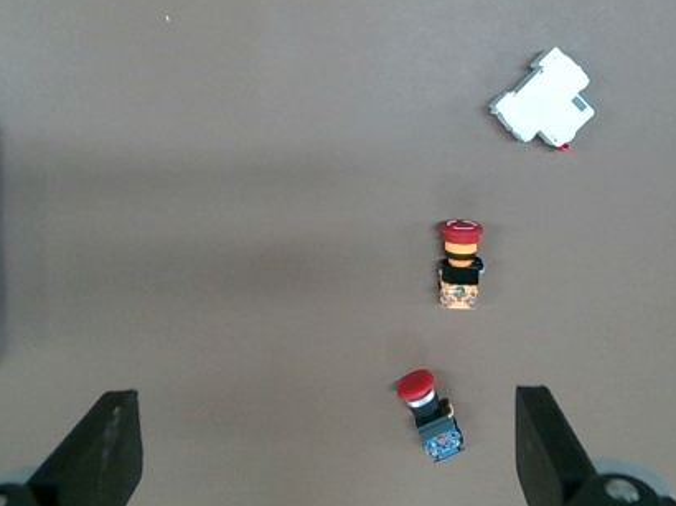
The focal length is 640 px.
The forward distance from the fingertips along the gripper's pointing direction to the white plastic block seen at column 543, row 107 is 15.7 in.
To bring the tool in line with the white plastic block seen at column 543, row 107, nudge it right.
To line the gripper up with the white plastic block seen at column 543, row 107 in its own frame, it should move 6.5 in to the right and 2.6 in up.
